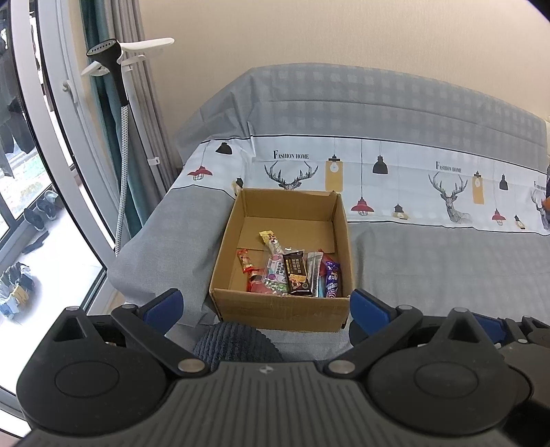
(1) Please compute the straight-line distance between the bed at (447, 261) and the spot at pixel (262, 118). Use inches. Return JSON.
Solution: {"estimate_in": 30.4}
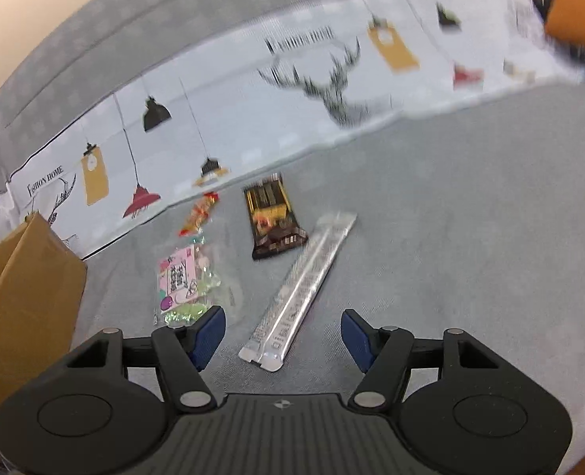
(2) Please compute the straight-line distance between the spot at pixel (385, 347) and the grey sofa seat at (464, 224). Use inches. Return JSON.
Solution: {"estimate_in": 8.3}
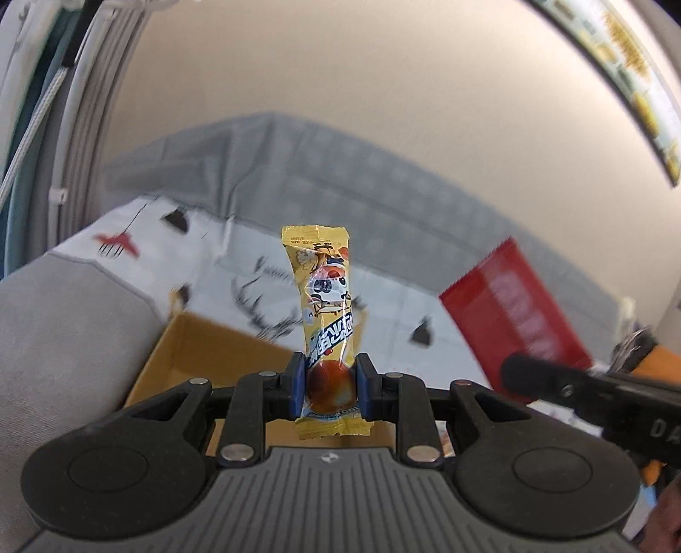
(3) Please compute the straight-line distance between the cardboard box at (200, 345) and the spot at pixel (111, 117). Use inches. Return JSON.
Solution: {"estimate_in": 28.9}
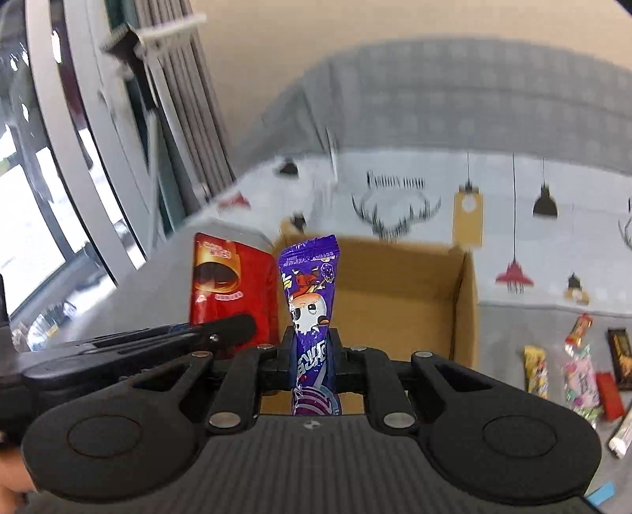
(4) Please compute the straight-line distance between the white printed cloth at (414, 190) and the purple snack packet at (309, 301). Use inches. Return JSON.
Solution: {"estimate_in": 19.4}
